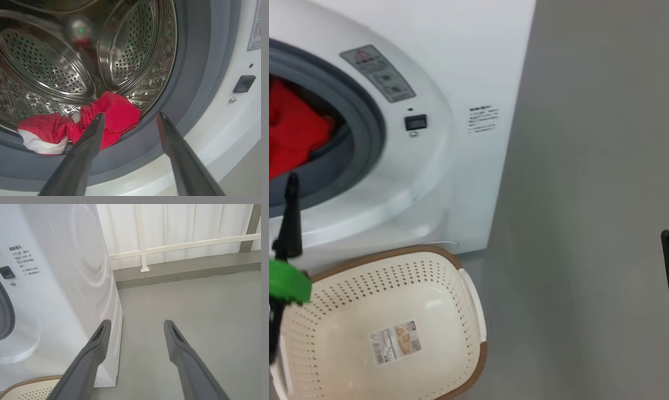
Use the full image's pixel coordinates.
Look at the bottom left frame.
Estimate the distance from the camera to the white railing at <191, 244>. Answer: 97.2 cm
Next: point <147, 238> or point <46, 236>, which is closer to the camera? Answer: point <46, 236>
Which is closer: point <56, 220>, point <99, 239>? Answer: point <56, 220>
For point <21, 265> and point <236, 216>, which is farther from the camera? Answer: point <236, 216>
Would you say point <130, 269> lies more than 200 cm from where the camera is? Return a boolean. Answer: false
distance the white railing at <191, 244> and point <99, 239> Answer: 77.0 cm
